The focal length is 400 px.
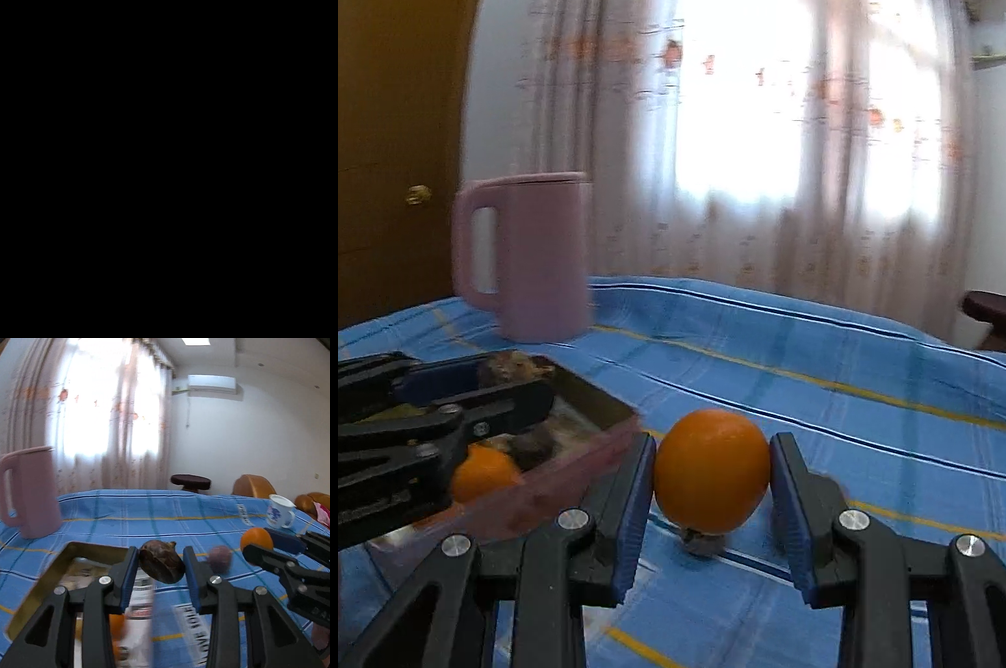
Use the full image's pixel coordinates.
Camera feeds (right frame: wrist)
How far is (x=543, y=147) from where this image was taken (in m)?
0.947

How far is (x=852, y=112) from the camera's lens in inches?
51.24

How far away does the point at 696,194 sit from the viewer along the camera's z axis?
1221mm

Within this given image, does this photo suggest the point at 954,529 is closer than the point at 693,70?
Yes

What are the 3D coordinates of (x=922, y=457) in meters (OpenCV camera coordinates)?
(0.208, 0.104, 0.275)

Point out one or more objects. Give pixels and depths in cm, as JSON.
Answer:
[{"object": "tin", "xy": [588, 406], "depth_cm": 32.0}]

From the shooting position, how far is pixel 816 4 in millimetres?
1052

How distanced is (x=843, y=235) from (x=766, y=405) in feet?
4.483

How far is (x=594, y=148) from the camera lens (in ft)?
3.405

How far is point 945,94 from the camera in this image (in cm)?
149.4

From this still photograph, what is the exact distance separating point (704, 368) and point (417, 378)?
1.037ft

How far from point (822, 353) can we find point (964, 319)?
220.3 cm

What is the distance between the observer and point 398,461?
0.085 meters

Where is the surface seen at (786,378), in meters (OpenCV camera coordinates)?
(0.120, 0.047, 0.405)

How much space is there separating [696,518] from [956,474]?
10.62 inches

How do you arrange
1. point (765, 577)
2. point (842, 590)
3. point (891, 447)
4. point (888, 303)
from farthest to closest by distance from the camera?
point (888, 303)
point (891, 447)
point (765, 577)
point (842, 590)

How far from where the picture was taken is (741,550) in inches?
8.16

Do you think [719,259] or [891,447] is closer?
[891,447]
